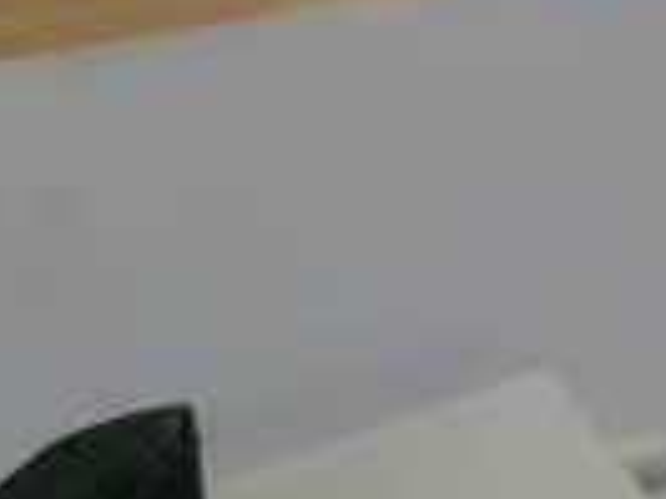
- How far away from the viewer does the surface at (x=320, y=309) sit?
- Estimated at 300 millimeters.
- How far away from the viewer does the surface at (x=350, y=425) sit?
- Estimated at 269 millimeters.
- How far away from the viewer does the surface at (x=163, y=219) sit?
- Estimated at 330 millimeters.
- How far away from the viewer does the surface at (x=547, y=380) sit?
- Estimated at 245 millimeters.
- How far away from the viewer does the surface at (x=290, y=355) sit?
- Estimated at 288 millimeters.
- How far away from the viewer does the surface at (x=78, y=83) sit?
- Estimated at 381 millimeters.
